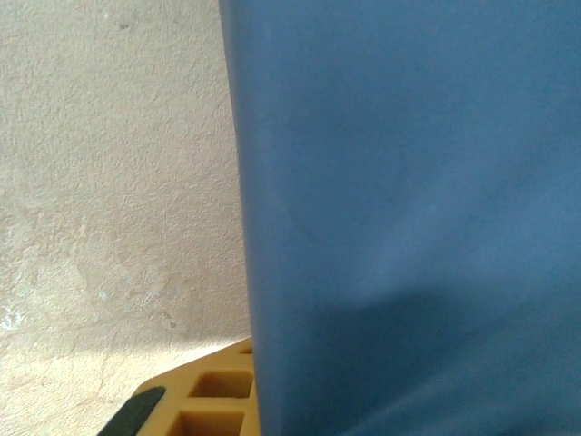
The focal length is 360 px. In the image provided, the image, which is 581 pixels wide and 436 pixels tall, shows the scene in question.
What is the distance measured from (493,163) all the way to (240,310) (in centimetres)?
8.3

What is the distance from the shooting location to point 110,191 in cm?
10.7

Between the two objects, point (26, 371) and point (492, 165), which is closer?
point (492, 165)

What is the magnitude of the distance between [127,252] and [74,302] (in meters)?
0.02

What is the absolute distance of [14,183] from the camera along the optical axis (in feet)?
0.35

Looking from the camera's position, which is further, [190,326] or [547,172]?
[190,326]

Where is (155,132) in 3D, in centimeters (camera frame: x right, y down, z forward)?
(-3.9, -2.5, 10.5)

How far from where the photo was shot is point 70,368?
114 millimetres

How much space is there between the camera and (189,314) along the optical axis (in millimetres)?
113

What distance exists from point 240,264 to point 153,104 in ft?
0.18

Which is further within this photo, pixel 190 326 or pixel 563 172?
pixel 190 326

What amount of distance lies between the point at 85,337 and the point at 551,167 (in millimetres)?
143

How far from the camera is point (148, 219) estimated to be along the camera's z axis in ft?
0.36

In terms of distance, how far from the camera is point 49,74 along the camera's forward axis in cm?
10.2

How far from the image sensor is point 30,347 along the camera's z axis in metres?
0.11

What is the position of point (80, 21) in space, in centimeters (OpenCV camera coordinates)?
(-5.9, -5.6, 10.0)

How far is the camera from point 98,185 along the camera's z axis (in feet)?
0.35
